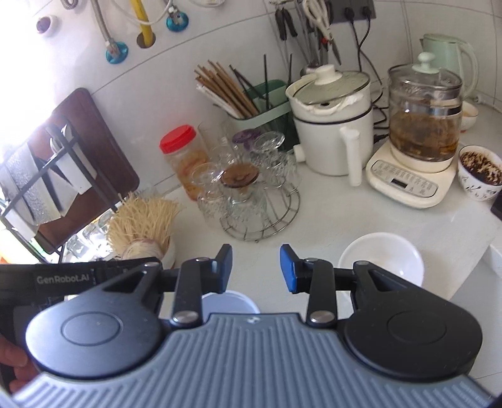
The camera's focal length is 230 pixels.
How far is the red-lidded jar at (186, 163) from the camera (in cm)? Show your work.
True size ~ 8.8 cm
Opposite edges: (174, 171), (206, 151)
Apparent size = sqrt((206 - 174)**2 + (171 - 151)**2) = 38 px
Depth = focal length * true size / apparent size = 230 * 8.8 / 38 = 53.3 cm
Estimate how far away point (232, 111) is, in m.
0.482
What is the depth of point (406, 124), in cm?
33.4
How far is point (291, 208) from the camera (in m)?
0.447
